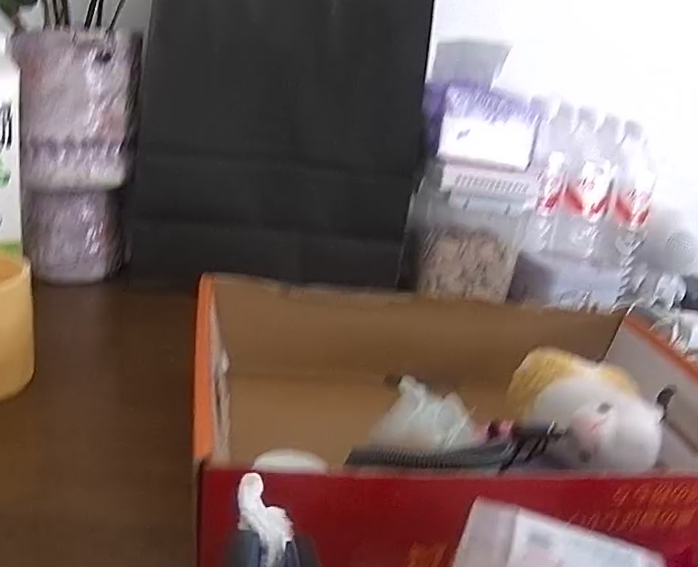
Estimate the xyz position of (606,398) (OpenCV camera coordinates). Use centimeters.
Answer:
(14.4, 6.0, 36.0)

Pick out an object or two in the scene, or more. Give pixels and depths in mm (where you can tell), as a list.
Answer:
- crumpled white cloth (269,526)
- box (371,513): 257 mm

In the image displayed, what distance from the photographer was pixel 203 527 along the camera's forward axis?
249 mm

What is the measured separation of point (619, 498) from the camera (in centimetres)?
27.9

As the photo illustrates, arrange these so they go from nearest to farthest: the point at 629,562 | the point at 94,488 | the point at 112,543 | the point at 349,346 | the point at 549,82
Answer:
the point at 629,562
the point at 112,543
the point at 94,488
the point at 349,346
the point at 549,82

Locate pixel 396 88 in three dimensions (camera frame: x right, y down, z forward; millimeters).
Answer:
(45, -177, 606)

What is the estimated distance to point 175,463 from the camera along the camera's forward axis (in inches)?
14.23

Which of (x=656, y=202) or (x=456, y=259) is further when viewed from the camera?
(x=656, y=202)

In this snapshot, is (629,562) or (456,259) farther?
(456,259)

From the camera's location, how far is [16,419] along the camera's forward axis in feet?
1.237

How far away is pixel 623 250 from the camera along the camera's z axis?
771 mm

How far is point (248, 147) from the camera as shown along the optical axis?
0.608m

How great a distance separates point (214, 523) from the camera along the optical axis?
0.815 feet

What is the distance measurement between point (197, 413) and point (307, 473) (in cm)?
5.8

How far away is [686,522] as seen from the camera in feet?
0.973

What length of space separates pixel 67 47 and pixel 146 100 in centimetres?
8.6

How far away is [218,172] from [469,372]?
28.4 cm

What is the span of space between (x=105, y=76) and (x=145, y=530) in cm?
41.5
